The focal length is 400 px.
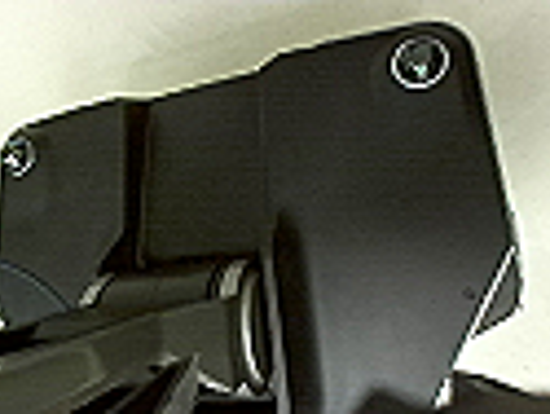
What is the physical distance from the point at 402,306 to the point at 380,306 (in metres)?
0.02

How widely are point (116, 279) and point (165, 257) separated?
0.343 ft

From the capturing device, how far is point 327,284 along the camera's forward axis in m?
0.40

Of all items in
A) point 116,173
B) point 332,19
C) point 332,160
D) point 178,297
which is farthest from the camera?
point 332,19

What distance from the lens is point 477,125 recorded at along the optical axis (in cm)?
39.3

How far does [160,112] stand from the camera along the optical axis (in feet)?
1.85

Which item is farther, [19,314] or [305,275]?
[19,314]

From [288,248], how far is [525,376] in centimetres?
46.6

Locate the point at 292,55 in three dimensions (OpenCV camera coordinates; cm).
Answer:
(2.0, -17.3, 45.2)

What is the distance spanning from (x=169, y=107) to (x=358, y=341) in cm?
39.7

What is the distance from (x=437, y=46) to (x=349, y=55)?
0.09m

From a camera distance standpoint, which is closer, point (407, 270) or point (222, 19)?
point (407, 270)

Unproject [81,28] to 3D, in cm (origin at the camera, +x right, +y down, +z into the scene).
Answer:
(-43.1, -39.8, 87.5)

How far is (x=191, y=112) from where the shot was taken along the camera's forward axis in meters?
0.55

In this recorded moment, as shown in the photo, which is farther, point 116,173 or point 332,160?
point 116,173

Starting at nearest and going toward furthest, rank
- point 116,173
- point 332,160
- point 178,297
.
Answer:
point 178,297 < point 332,160 < point 116,173

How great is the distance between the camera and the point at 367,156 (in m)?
0.42

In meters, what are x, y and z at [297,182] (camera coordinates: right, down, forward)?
(0.023, -0.026, 0.427)

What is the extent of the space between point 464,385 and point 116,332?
0.584 feet

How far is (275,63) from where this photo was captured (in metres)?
0.46

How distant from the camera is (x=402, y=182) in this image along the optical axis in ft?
1.32

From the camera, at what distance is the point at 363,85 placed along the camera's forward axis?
427 mm

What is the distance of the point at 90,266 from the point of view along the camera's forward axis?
0.50 metres
